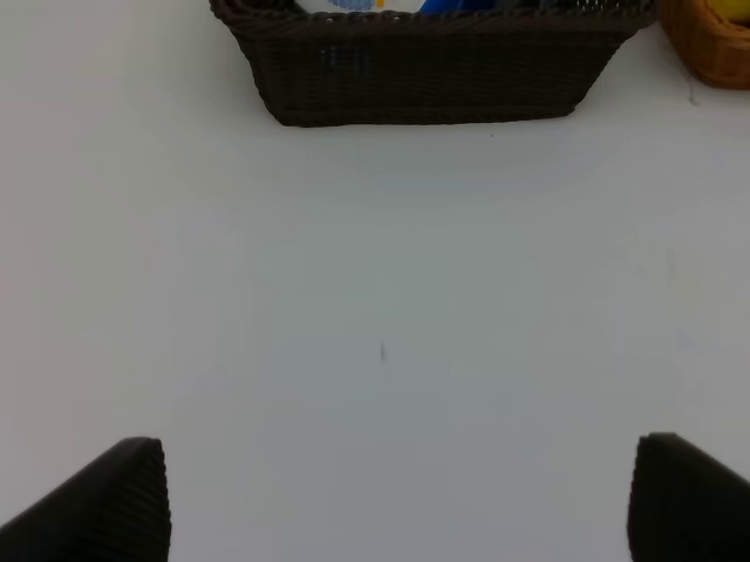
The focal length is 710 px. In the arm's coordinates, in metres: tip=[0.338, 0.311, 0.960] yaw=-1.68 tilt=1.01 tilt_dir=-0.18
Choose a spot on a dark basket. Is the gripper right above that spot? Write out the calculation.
Dark basket: at (422, 76)
Where the gripper would land: below the picture
Error right in the picture ≈ 0.052 m
Error up in the picture ≈ 0.360 m
Picture right, in the arm's axes = (cos(yaw), sin(yaw)) = (cos(-1.68), sin(-1.68)) = (-0.109, -0.994)
Picture up, in the arm's axes = (-sin(yaw), cos(yaw)) = (0.994, -0.109)
Move = error right * picture right + error up * picture up = 0.052 * (-0.109, -0.994) + 0.360 * (0.994, -0.109) = (0.352, -0.091) m
Target = tip + move = (0.338, 0.311) + (0.352, -0.091) = (0.690, 0.220) m
Distance to move = sqrt(0.352^2 + (-0.091)^2) = 0.364 m
Lined up (within 0.02 m)? 0.364 >= 0.02, so no
